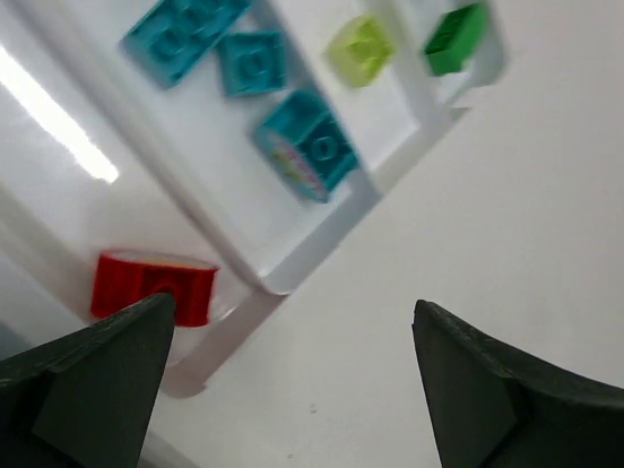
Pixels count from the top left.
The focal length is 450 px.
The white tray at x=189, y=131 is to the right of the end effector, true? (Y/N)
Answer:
N.
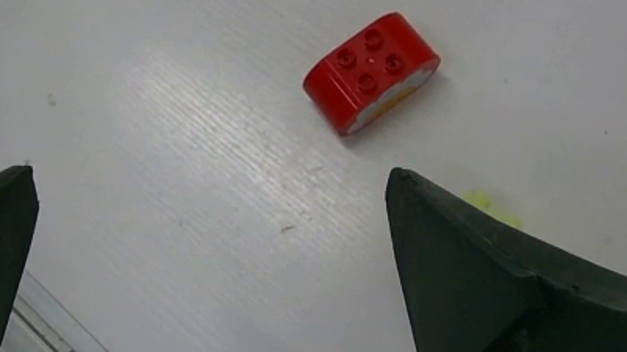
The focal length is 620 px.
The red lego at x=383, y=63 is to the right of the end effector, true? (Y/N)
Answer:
Y.
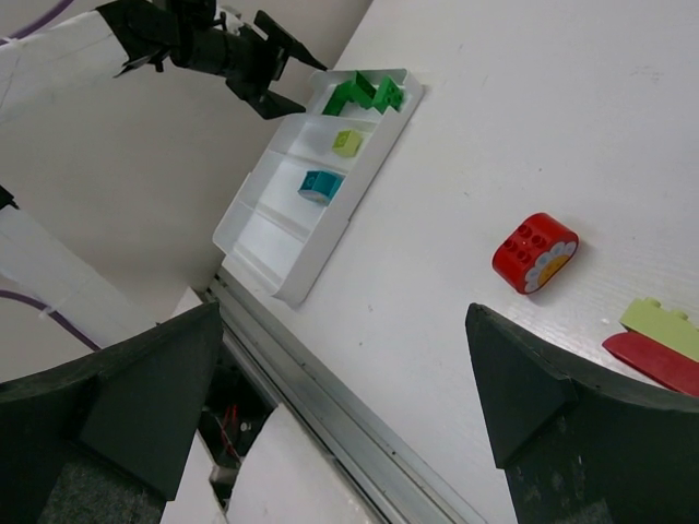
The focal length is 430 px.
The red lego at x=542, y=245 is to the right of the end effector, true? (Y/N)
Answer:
Y.
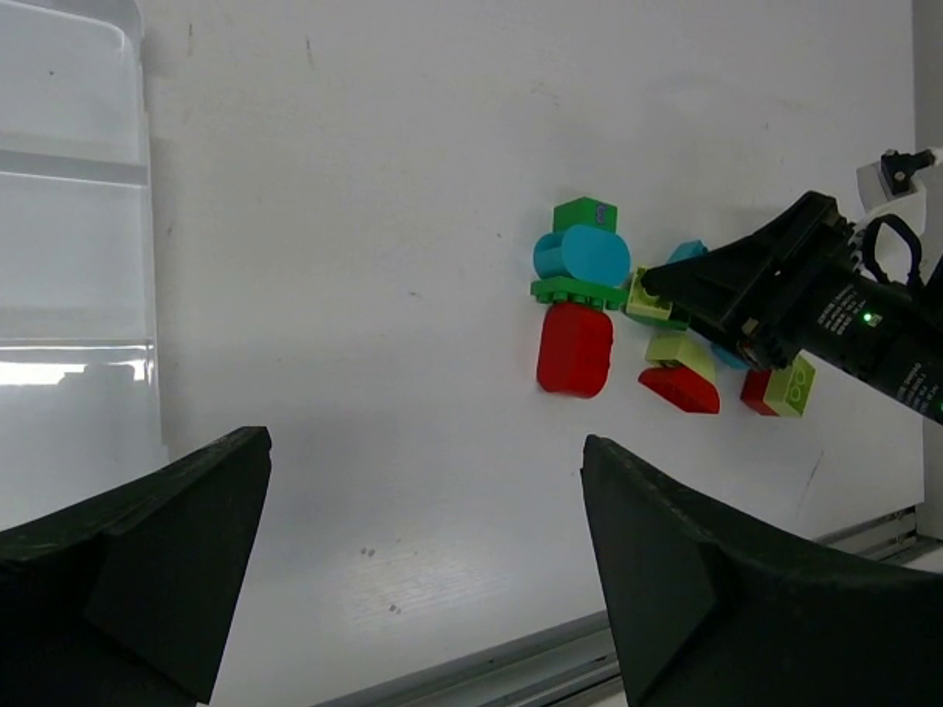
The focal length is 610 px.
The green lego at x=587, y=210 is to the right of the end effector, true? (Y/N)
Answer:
Y.
